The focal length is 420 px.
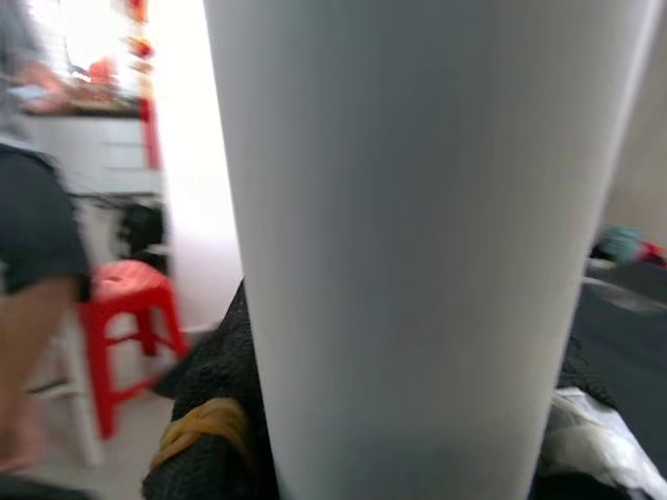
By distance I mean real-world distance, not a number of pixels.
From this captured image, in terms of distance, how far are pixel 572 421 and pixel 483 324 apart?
29 millimetres

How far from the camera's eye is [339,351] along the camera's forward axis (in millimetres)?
53

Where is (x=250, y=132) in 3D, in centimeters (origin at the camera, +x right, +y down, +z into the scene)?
(-1.0, -1.3, 4.8)

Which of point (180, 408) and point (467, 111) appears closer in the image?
point (467, 111)

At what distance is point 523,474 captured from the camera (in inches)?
2.49

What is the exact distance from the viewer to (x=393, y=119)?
0.04m

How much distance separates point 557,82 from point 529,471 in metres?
0.06

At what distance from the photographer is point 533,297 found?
2.01 inches

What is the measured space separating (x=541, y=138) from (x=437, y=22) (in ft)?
0.05

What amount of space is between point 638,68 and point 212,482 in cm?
7.8

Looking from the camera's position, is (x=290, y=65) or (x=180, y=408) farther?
(x=180, y=408)

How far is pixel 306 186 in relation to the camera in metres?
0.05

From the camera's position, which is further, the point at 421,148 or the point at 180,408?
the point at 180,408

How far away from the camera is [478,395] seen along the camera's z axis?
0.06 m

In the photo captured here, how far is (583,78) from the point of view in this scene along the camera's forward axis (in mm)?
43

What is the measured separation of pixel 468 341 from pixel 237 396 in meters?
0.04

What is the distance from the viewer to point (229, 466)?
6.2 centimetres

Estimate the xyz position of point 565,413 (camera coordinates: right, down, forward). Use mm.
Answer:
(35, 26, 65)

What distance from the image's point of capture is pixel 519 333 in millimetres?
53

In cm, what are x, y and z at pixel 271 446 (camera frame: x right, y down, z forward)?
(-1.0, 3.1, 6.4)

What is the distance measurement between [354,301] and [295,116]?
22 millimetres
